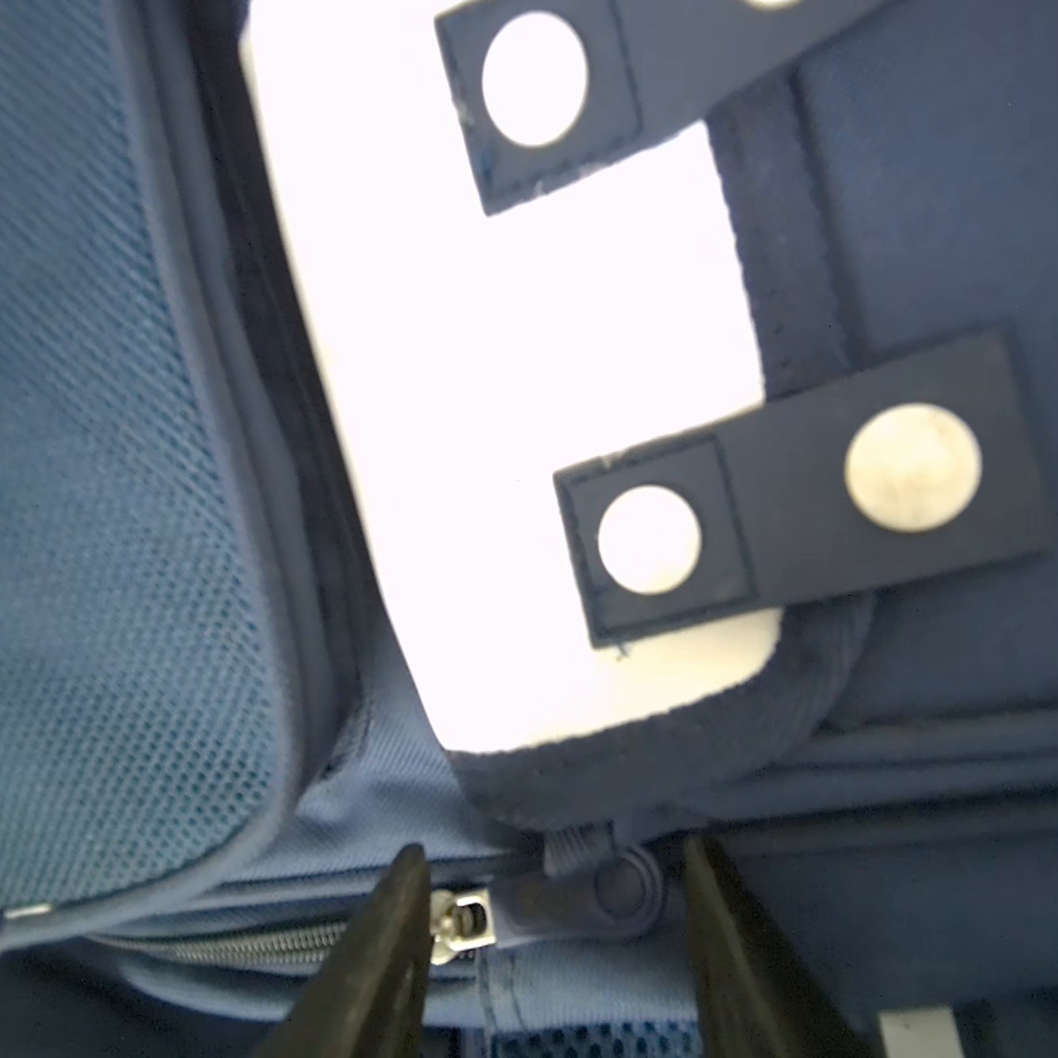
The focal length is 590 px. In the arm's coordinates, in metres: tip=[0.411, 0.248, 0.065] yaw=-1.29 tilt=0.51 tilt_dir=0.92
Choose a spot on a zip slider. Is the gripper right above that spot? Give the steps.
Zip slider: pixel (468, 920)
Spot straight below the gripper: (580, 870)
Gap right in the picture ≈ -0.008 m
Gap up in the picture ≈ 0.004 m
Picture right, in the arm's axes = (cos(yaw), sin(yaw)) = (cos(-1.29), sin(-1.29)) = (0.277, -0.961)
Picture up, in the arm's axes = (-sin(yaw), cos(yaw)) = (0.961, 0.277)
Move = gap right * picture right + gap up * picture up = -0.008 * (0.277, -0.961) + 0.004 * (0.961, 0.277) = (0.002, 0.009) m
Goal = tip + move = (0.411, 0.248) + (0.002, 0.009) = (0.413, 0.257) m
Length of the move = sqrt(0.002^2 + 0.009^2) = 0.009 m
Lined up (within 0.02 m)? 0.009 < 0.02, so yes
